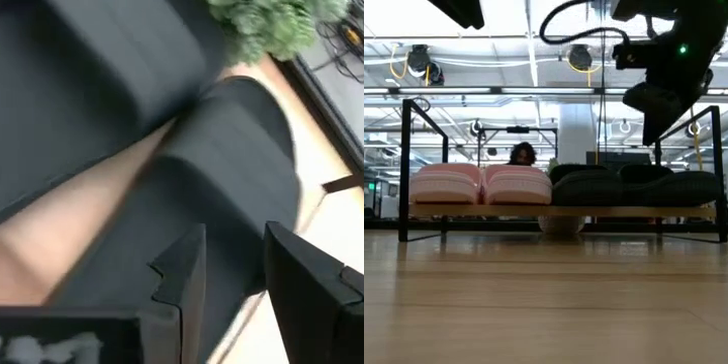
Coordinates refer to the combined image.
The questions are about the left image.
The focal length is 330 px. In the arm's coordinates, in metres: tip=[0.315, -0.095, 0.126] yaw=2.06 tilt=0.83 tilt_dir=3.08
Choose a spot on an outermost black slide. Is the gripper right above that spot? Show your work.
Outermost black slide: pixel (210, 198)
Going straight down, the gripper lands at: (149, 253)
Error right in the picture ~ 0.020 m
Error up in the picture ~ 0.025 m
Picture right, in the arm's axes = (cos(yaw), sin(yaw)) = (cos(2.06), sin(2.06)) = (-0.470, 0.883)
Picture up, in the arm's axes = (-sin(yaw), cos(yaw)) = (-0.883, -0.470)
Move = error right * picture right + error up * picture up = 0.020 * (-0.470, 0.883) + 0.025 * (-0.883, -0.470) = (-0.031, 0.006) m
New position = tip + move = (0.315, -0.095) + (-0.031, 0.006) = (0.284, -0.089) m
Distance to move = sqrt((-0.031)**2 + 0.006**2) = 0.032 m
Lined up (within 0.02 m)? 0.032 >= 0.02, so no
